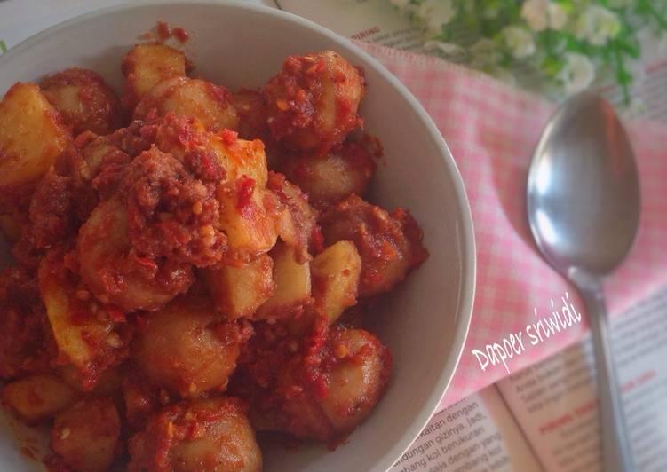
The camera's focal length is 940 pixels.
Query: Give the 3D distance separating the meatball located at x=322, y=384 and the white flower located at x=597, y=25. Use cm. Number only.
Result: 17.8
Query: Give the 3D distance separating the spoon bowl located at x=584, y=189 and the surface at x=245, y=99. Use cm. Number only.
Result: 13.2
Query: Give the 3D distance separating the surface at x=618, y=308 and the surface at x=637, y=309. Use cm. Number only.
Result: 1.0
Query: Can you tell how far the white flower located at x=597, y=25 is from the camera, in cm? Number only.
Result: 34.0
Query: please estimate depth for the meatball located at x=322, y=384
Use cm. Number only.
Result: 24.6
Query: Is it the case that the surface at x=245, y=99 lies farther from the camera than the surface at x=548, y=137? True or false?
Result: false
Query: Estimate the camera's range to the spoon bowl located at x=584, y=189. Use cm. Number only.
Result: 33.4
Query: Depth estimate for the surface at x=618, y=308, please. Use cm. Number only.
Result: 32.3
